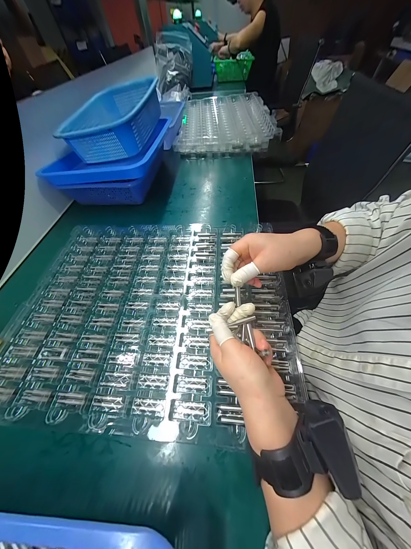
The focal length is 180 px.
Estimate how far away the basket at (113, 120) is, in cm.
52.9
